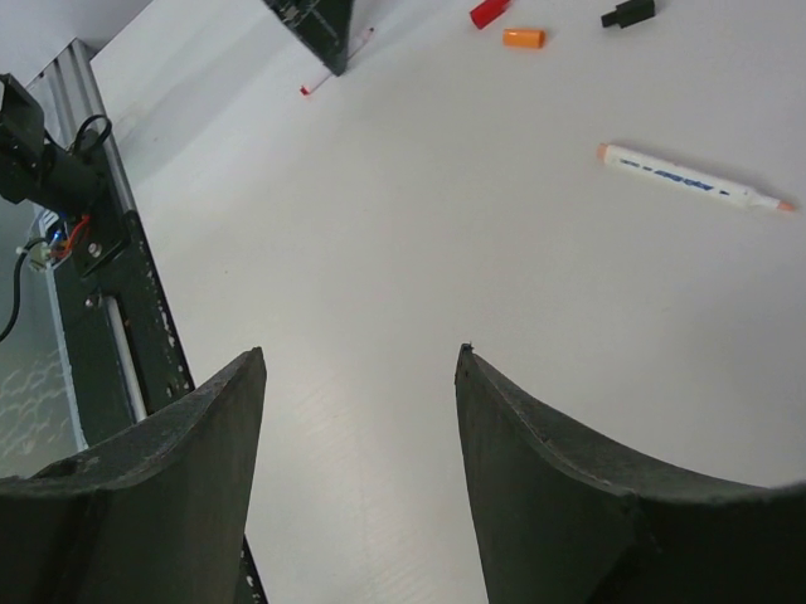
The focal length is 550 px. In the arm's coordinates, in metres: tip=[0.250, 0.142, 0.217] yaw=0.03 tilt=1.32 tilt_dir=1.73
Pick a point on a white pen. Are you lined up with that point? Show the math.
White pen: at (622, 157)
Where the gripper would land if lowered straight down: (513, 451)
Offset right in the image ≈ 0.089 m
Offset up in the image ≈ 0.175 m
Image right, in the arm's axes = (cos(yaw), sin(yaw)) = (cos(0.03), sin(0.03)) = (1.000, 0.030)
Image up, in the arm's axes = (-sin(yaw), cos(yaw)) = (-0.030, 1.000)
Move = offset right · image right + offset up · image up = 0.089 · (1.000, 0.030) + 0.175 · (-0.030, 1.000) = (0.084, 0.178) m
Target = tip + move = (0.250, 0.142) + (0.084, 0.178) = (0.334, 0.320) m
Distance to move = √(0.084² + 0.178²) = 0.197 m
Lined up (within 0.02 m)? 0.197 ≥ 0.02, so no
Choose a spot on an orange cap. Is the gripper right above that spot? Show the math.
Orange cap: at (527, 38)
Where the gripper would land if lowered straight down: (513, 451)
Offset right in the image ≈ 0.045 m
Offset up in the image ≈ 0.299 m
Image right, in the arm's axes = (cos(yaw), sin(yaw)) = (cos(0.03), sin(0.03)) = (1.000, 0.030)
Image up, in the arm's axes = (-sin(yaw), cos(yaw)) = (-0.030, 1.000)
Move = offset right · image right + offset up · image up = 0.045 · (1.000, 0.030) + 0.299 · (-0.030, 1.000) = (0.036, 0.300) m
Target = tip + move = (0.250, 0.142) + (0.036, 0.300) = (0.286, 0.442) m
Distance to move = √(0.036² + 0.300²) = 0.302 m
Lined up (within 0.02 m)? 0.302 ≥ 0.02, so no
